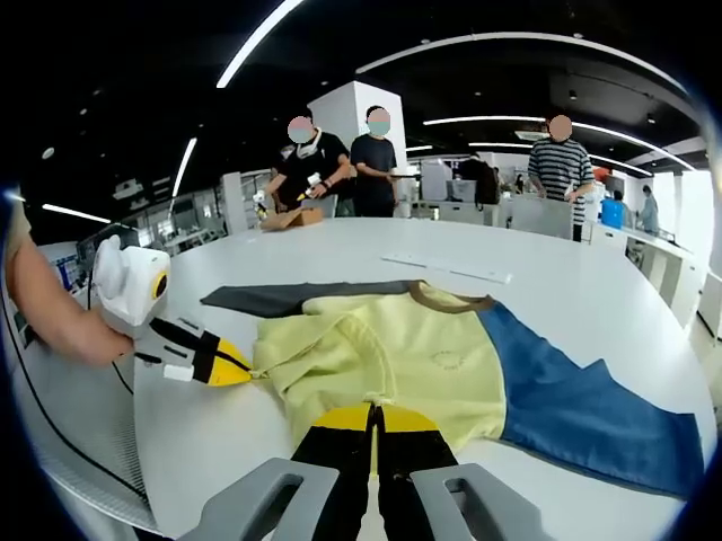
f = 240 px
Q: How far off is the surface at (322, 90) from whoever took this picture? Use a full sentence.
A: Measured from the camera, the surface at (322, 90) is 2.7m away.
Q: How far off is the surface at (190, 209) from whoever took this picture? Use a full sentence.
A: Measured from the camera, the surface at (190, 209) is 4.3m away.
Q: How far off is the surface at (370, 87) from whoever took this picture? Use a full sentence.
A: Measured from the camera, the surface at (370, 87) is 2.5m away.
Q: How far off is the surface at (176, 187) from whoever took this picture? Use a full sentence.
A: Measured from the camera, the surface at (176, 187) is 3.9m away.
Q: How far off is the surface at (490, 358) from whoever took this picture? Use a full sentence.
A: Measured from the camera, the surface at (490, 358) is 0.2m away.
